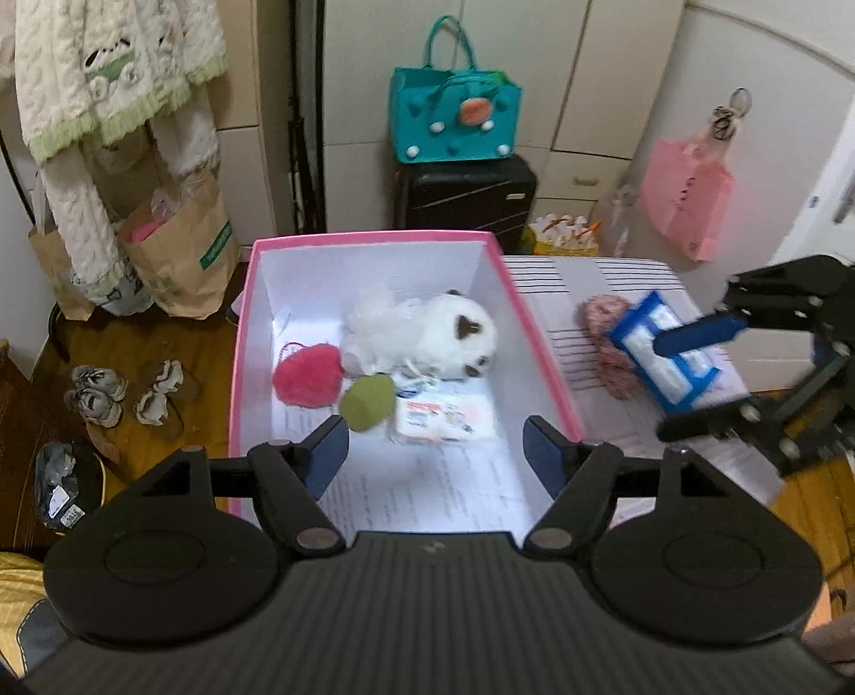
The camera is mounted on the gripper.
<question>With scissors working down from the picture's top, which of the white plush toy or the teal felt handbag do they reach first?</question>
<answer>the teal felt handbag</answer>
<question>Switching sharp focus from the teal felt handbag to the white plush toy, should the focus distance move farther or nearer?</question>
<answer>nearer</answer>
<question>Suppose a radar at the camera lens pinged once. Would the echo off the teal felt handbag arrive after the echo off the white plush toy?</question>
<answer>yes</answer>
